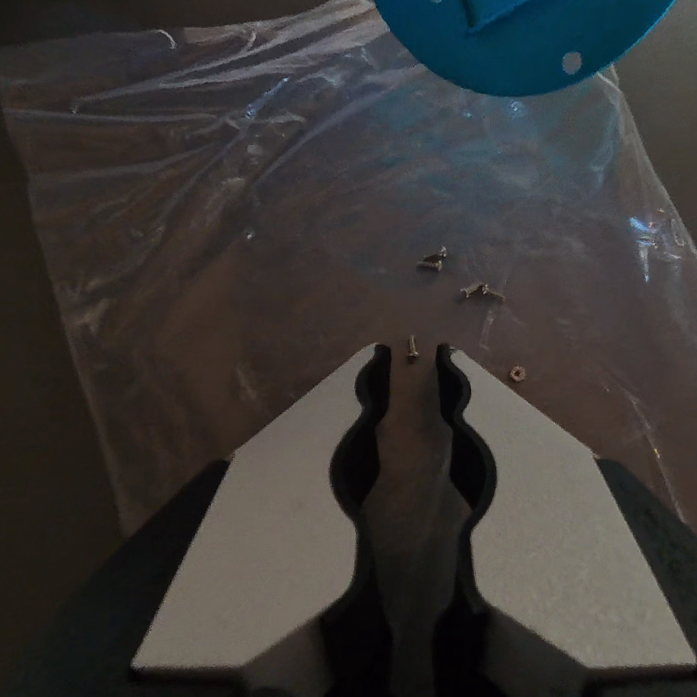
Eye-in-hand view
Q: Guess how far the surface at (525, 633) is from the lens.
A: It's about 0.061 m away.
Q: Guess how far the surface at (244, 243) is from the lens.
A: It's about 0.170 m away.
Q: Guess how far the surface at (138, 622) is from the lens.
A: It's about 0.069 m away.
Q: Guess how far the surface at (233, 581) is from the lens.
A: It's about 0.073 m away.
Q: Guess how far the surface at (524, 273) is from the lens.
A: It's about 0.162 m away.
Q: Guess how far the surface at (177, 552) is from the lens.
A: It's about 0.079 m away.
